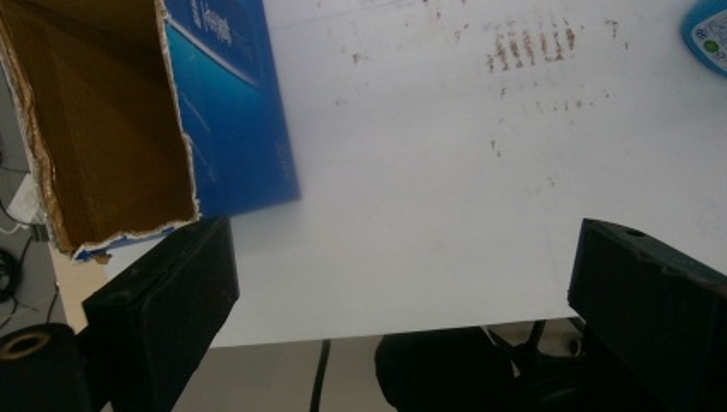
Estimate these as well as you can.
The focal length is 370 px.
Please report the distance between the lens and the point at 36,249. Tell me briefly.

119.9 cm from the camera.

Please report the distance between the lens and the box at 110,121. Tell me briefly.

26.3 cm from the camera.

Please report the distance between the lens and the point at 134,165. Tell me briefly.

27.8 cm from the camera.

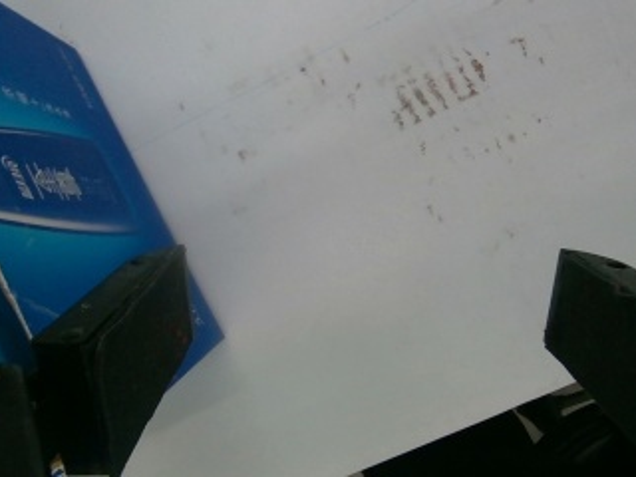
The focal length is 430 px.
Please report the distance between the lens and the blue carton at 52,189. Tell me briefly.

21.8 cm from the camera.

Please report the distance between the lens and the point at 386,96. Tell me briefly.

31.0 cm from the camera.

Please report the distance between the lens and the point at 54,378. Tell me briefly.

6.2 cm from the camera.

